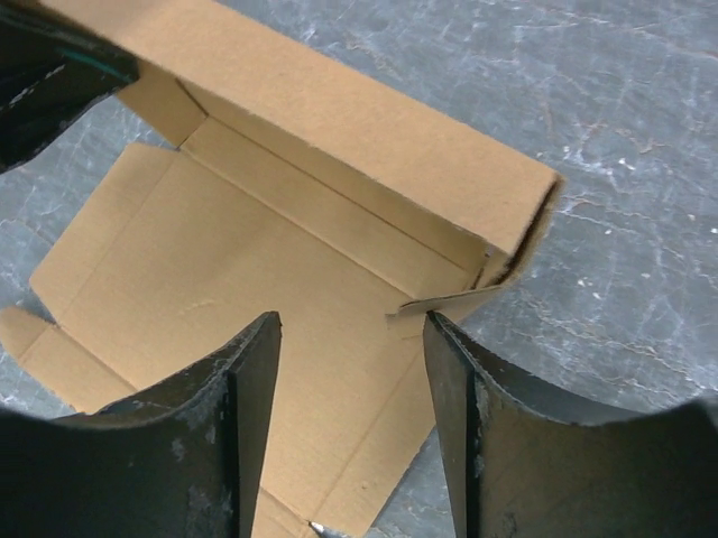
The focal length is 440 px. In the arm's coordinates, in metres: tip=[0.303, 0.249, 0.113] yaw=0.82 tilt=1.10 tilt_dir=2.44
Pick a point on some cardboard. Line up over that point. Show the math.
Cardboard: at (320, 198)
Going straight down, the gripper lands at: (368, 338)
Offset right in the picture ≈ -0.027 m
Offset up in the picture ≈ 0.082 m
Picture right, in the arm's axes = (cos(yaw), sin(yaw)) = (cos(0.82), sin(0.82)) = (0.682, 0.731)
Picture up, in the arm's axes = (-sin(yaw), cos(yaw)) = (-0.731, 0.682)
Move = offset right × picture right + offset up × picture up = -0.027 × (0.682, 0.731) + 0.082 × (-0.731, 0.682) = (-0.078, 0.036) m
Target = tip + move = (0.303, 0.249) + (-0.078, 0.036) = (0.225, 0.285) m
Length of the move = √((-0.078)² + 0.036²) = 0.086 m
Already lined up (within 0.02 m)? 0.086 ≥ 0.02, so no
